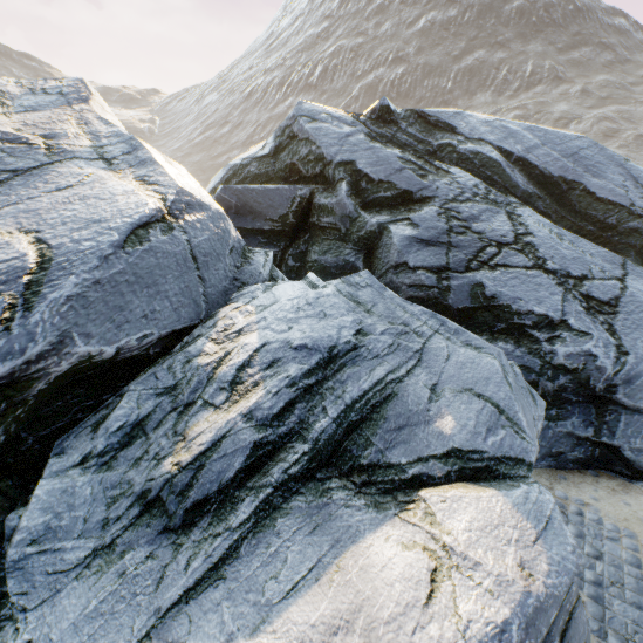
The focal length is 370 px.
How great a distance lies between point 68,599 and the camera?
12.2 feet

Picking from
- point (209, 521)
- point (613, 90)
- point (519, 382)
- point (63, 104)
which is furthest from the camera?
point (613, 90)

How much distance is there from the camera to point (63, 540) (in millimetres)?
4117

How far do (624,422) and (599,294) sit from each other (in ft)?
8.85

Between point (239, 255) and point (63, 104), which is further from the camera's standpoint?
point (63, 104)

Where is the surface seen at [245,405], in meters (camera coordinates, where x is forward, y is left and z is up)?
(4.69, 0.94, -1.04)

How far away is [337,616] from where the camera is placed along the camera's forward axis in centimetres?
319

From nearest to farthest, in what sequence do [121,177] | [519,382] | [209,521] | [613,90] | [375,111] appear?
[209,521], [519,382], [121,177], [375,111], [613,90]

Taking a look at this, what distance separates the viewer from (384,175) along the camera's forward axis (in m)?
10.1

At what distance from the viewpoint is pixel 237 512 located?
4025 mm

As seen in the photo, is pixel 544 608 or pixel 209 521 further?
pixel 209 521

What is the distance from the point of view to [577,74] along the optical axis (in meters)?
61.9

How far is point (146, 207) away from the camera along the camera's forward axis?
243 inches

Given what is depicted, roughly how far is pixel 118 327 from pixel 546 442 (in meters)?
7.94

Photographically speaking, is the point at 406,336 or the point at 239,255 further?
the point at 239,255

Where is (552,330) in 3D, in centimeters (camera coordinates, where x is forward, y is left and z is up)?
(762, -473, -18)

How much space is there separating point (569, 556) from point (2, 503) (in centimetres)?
626

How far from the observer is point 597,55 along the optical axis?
64.6 metres

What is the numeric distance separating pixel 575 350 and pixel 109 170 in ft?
32.1

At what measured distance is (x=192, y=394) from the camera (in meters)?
5.15

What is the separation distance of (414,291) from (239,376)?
15.5 feet

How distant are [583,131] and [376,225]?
54.0 m

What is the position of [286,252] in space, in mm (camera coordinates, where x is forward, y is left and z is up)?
(11544, 1079, 2151)
